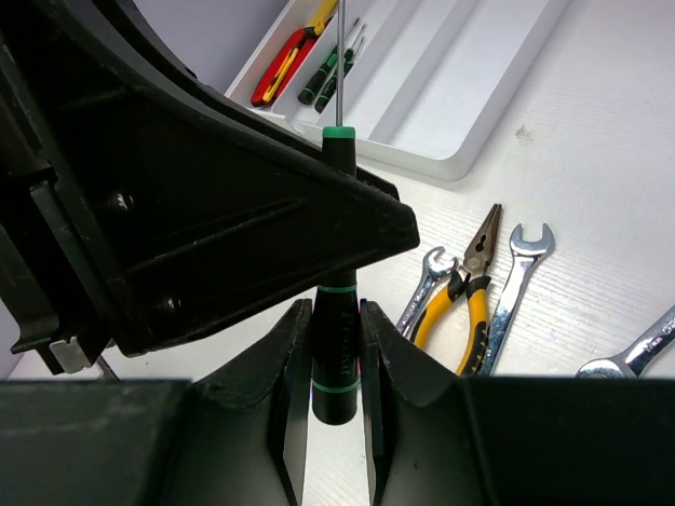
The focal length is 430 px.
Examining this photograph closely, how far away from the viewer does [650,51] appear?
36.1 centimetres

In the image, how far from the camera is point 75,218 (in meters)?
0.101

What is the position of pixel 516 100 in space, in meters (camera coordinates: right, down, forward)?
(0.172, -0.146, 0.404)

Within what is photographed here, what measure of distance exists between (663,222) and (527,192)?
9.8 cm

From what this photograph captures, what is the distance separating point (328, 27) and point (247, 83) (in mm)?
134

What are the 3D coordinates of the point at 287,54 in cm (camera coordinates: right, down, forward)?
(-6.9, -27.7, 58.9)

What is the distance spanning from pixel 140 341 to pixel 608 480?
4.39 inches

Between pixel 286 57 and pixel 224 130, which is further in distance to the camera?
pixel 286 57

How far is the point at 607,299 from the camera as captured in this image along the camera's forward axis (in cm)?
30.0

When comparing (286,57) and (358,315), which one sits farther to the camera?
(286,57)

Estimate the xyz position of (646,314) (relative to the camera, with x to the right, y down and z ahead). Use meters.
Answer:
(0.208, 0.042, 0.285)

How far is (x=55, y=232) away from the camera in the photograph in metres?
0.101

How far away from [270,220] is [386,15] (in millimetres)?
535

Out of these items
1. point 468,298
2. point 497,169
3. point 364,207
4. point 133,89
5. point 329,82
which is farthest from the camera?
point 329,82

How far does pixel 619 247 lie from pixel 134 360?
1.691 feet

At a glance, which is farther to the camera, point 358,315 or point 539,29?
point 539,29

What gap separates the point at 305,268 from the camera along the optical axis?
12.3 cm

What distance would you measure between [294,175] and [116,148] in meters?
0.044

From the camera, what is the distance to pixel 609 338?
0.289m

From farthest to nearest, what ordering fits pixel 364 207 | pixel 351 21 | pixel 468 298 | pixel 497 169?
1. pixel 351 21
2. pixel 497 169
3. pixel 468 298
4. pixel 364 207

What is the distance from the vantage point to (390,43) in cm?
52.3

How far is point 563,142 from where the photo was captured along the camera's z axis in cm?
36.4

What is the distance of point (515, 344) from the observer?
317 millimetres
